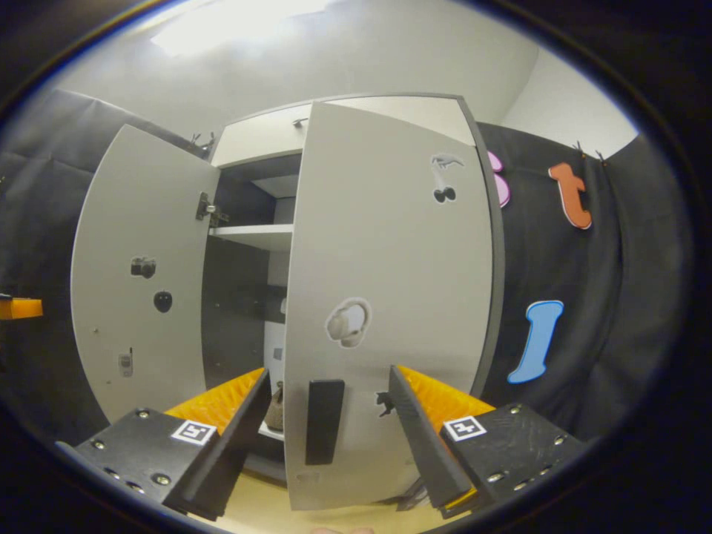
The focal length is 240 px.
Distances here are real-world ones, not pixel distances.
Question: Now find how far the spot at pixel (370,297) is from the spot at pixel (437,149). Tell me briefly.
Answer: Somewhere around 23.2 cm.

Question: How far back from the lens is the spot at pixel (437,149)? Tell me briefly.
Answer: 26.5 cm.

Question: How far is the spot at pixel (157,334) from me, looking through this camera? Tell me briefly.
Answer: 27.1 cm.

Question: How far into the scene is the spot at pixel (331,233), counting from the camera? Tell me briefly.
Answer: It's 21.9 cm away.

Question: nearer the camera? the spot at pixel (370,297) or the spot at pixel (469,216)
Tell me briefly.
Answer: It looks like the spot at pixel (370,297) is nearer.

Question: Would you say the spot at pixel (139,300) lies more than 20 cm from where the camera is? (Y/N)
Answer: Y

